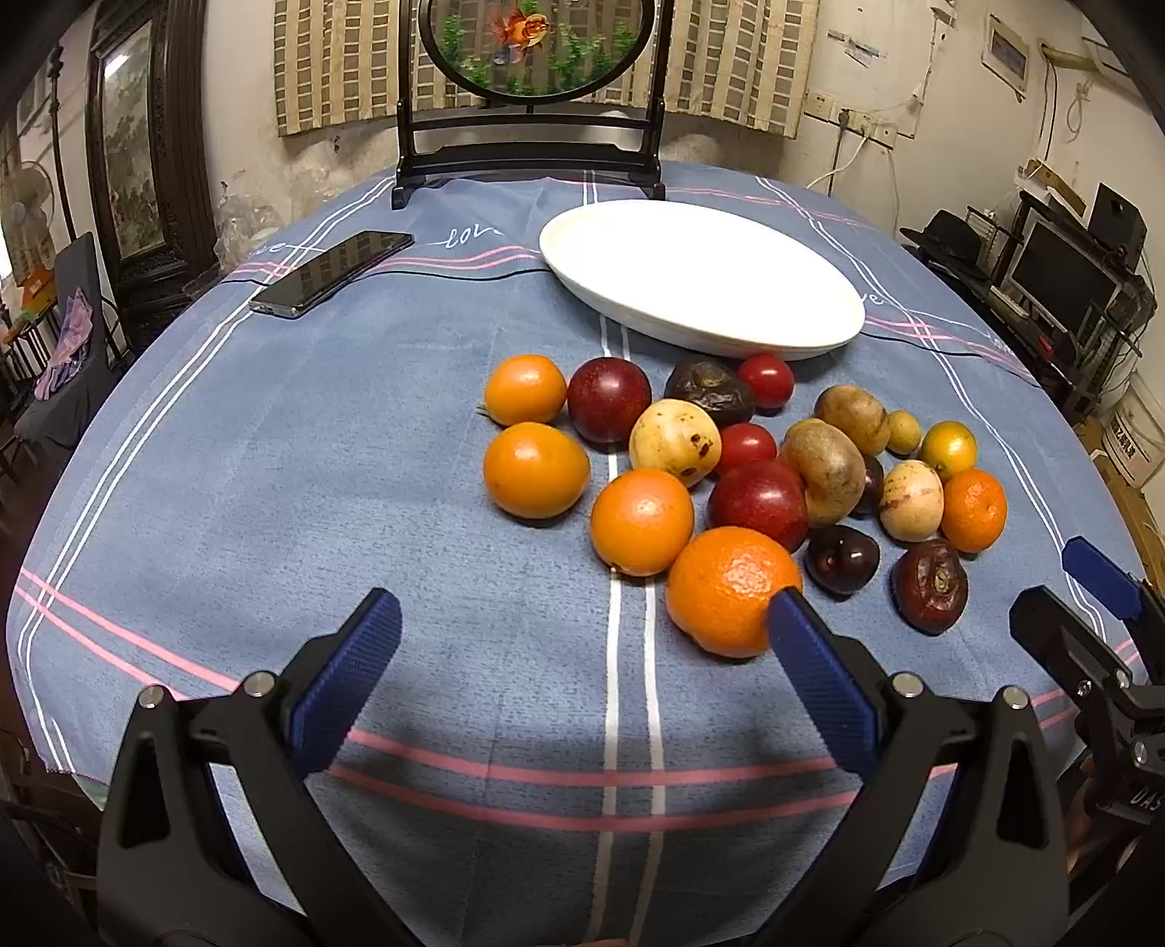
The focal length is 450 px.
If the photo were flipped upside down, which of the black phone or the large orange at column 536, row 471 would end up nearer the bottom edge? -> The black phone
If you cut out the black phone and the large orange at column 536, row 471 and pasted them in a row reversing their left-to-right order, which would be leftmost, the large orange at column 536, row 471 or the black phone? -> The large orange
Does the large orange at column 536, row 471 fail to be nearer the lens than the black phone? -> No
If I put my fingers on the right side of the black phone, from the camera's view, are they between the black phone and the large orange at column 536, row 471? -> Yes
